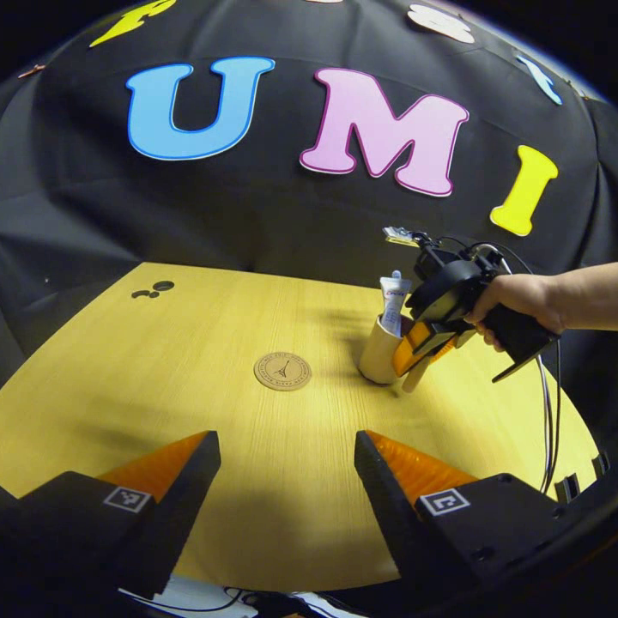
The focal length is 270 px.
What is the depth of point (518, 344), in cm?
21.4
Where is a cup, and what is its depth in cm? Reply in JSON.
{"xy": [378, 354], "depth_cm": 38.5}
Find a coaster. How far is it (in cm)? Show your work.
Location: (282, 372)
Edges: (253, 371), (311, 371)
Apparent size = 311 - 253 = 58 px
True size ≈ 9.0 cm
Distance = focal length · true size / apparent size = 270 · 9.0 / 58 = 41.9 cm
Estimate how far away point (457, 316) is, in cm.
27.5
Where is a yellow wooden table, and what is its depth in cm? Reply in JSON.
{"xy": [128, 385], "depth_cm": 33.6}
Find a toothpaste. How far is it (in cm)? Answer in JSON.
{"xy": [393, 302], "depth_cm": 37.5}
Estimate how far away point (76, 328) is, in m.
0.412
